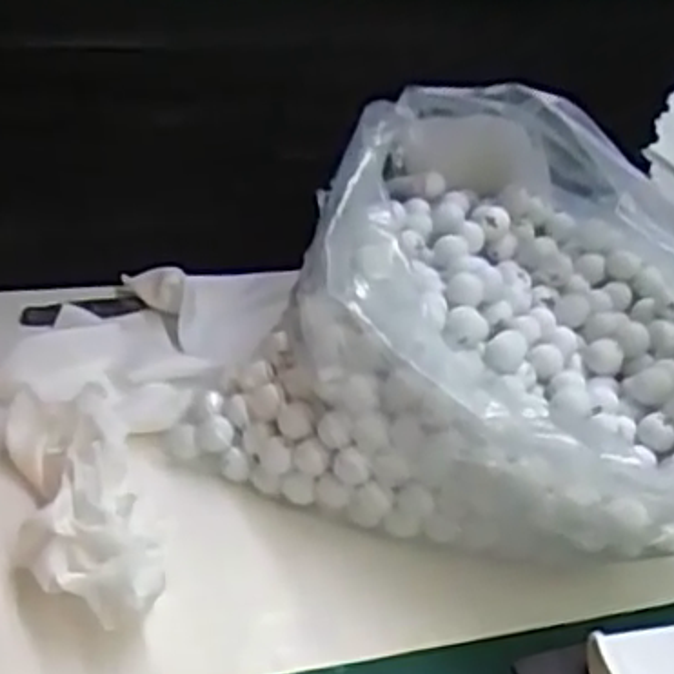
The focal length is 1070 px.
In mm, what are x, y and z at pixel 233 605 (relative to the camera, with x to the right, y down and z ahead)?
(-40, 105, 409)

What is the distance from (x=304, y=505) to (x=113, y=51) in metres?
0.232

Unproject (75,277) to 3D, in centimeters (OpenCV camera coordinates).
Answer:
(-14.4, -3.2, 58.9)

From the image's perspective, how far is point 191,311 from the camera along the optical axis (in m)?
0.575

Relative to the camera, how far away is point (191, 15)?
517 mm

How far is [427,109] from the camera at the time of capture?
561 millimetres

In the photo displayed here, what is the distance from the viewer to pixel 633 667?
365 mm

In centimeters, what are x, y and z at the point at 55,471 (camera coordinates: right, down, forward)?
(-11.6, 5.5, 43.4)

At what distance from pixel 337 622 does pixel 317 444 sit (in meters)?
0.075

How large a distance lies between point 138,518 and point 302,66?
24.6 centimetres

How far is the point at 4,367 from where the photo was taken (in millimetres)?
501

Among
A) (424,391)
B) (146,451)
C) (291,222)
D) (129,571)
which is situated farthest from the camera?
(291,222)

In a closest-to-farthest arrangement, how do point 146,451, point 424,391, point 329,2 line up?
point 424,391, point 146,451, point 329,2

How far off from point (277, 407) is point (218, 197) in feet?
0.530

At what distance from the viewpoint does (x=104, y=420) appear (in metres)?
0.459

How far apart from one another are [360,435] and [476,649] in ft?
0.322

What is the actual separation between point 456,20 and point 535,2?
4.5 centimetres

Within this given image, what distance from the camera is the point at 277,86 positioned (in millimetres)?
547

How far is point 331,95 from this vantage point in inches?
22.03

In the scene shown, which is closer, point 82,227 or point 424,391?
point 424,391

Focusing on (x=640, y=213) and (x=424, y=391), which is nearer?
(x=424, y=391)

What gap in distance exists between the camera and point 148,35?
20.13 inches

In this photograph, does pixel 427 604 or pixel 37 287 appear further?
pixel 37 287
